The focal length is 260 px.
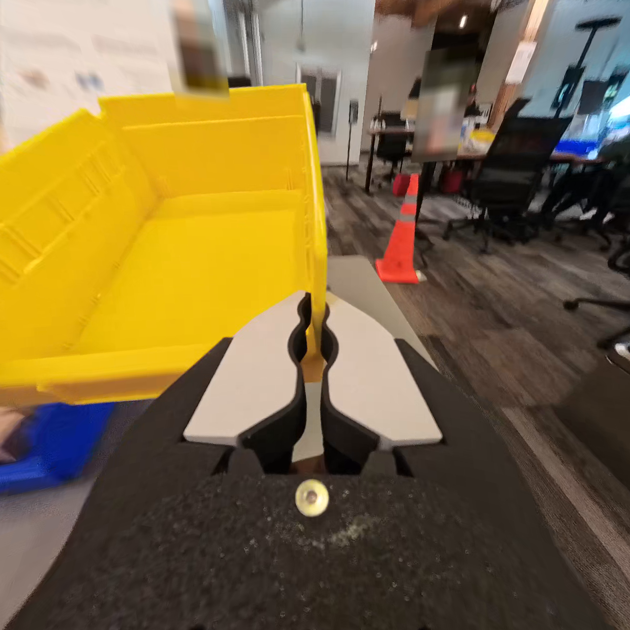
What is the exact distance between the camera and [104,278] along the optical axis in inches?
9.44

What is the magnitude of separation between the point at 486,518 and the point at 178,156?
0.39 meters

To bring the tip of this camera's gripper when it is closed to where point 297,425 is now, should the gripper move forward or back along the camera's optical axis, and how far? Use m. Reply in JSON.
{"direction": "back", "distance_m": 0.069}

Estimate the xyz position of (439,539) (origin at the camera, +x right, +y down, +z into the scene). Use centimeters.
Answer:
(2.1, 3.8, 4.4)

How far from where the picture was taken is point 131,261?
26.2 centimetres

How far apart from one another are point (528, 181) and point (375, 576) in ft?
9.95

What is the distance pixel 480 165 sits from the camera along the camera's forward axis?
221.3 centimetres

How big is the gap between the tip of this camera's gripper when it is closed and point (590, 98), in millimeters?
4157

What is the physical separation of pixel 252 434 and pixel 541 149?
9.625ft

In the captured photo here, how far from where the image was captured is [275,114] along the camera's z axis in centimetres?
28.2

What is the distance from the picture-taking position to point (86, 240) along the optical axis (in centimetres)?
22.8

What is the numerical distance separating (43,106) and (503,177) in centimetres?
282.9

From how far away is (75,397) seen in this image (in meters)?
0.14

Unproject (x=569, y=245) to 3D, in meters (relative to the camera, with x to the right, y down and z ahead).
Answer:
(2.541, -0.696, 2.639)

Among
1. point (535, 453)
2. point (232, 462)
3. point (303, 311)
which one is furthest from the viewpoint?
point (535, 453)

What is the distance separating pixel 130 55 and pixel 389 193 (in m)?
4.45

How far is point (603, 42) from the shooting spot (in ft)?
14.52

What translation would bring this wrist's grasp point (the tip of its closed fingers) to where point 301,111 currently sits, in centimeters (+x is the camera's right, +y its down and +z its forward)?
(-1.4, -20.6, 13.7)

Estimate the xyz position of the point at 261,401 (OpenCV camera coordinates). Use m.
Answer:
(-0.015, 0.024, 0.072)

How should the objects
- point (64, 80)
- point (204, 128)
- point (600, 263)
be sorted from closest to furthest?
point (204, 128), point (64, 80), point (600, 263)

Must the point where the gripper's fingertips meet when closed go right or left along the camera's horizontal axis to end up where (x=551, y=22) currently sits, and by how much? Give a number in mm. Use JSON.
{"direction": "right", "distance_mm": 4213}

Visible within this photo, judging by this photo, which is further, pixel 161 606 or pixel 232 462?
pixel 232 462

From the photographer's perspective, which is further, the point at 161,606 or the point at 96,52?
the point at 96,52

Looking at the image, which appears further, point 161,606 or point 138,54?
point 138,54

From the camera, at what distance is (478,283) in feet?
6.64

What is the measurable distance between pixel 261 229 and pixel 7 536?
1.251 ft

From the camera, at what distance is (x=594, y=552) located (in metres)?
0.78
